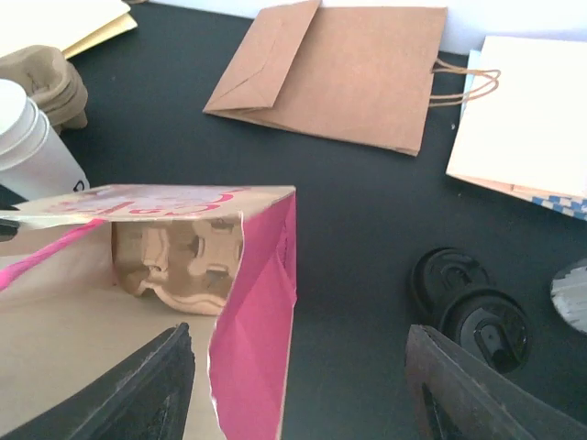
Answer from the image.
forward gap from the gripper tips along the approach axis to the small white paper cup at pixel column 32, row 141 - 0.274 m
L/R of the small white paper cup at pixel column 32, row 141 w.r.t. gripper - Left
